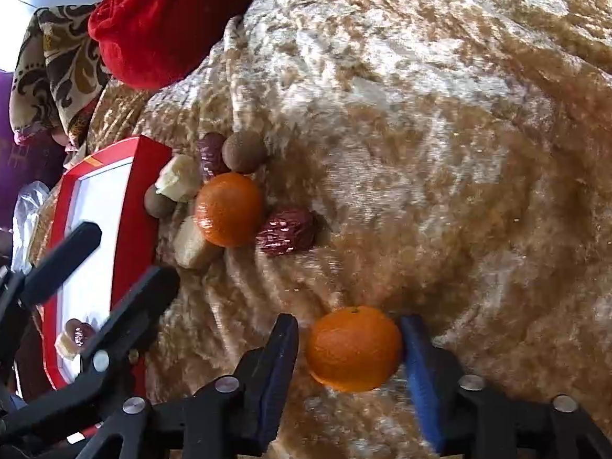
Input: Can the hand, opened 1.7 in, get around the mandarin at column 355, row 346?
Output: Yes.
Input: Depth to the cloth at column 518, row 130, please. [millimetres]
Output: Approximately 96 mm.
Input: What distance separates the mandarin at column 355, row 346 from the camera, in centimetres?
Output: Approximately 10 cm.
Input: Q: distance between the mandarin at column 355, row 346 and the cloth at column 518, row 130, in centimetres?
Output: Approximately 9 cm.
